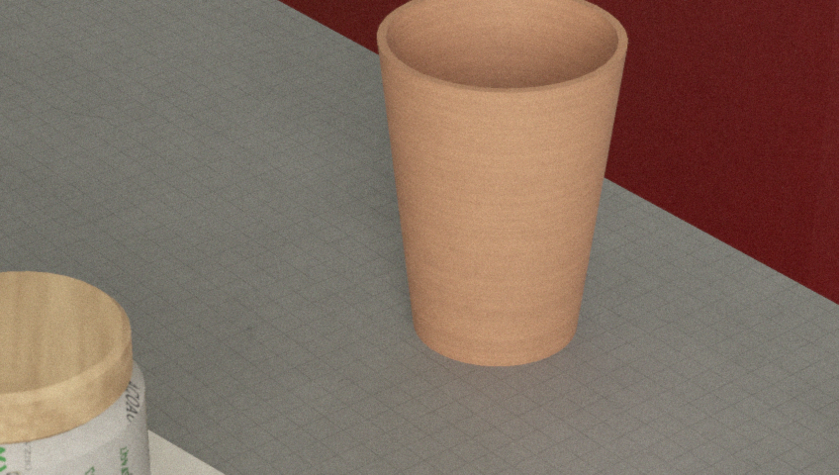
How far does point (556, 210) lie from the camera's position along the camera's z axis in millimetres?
748

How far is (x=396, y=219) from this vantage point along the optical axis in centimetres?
86.6

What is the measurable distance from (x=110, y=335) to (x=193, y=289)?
22.7 cm

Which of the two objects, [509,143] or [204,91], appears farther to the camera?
[204,91]

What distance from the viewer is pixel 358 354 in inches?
30.93

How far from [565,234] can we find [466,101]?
6.4 cm

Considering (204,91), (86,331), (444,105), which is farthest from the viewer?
(204,91)

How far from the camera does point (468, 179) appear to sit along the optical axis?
0.737 m

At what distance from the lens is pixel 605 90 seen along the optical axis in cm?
73.4

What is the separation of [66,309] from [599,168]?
0.215 m

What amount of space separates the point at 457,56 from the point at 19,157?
0.681 feet

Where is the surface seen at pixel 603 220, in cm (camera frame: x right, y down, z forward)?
(6.8, -0.6, 86.6)

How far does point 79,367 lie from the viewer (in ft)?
1.911

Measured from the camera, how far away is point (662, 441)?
0.742 meters

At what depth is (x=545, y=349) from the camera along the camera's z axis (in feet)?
2.566

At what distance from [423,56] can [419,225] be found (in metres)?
0.060

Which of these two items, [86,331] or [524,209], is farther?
[524,209]

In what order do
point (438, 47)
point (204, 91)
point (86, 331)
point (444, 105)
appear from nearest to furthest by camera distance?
point (86, 331) < point (444, 105) < point (438, 47) < point (204, 91)

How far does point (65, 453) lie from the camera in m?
0.583

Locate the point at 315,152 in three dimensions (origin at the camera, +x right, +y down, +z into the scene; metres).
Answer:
(-0.041, -0.033, 0.911)

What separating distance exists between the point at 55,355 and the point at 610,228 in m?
0.320

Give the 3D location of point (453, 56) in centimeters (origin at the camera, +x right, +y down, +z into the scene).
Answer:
(1.2, -6.1, 78.9)

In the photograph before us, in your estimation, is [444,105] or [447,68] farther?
[447,68]
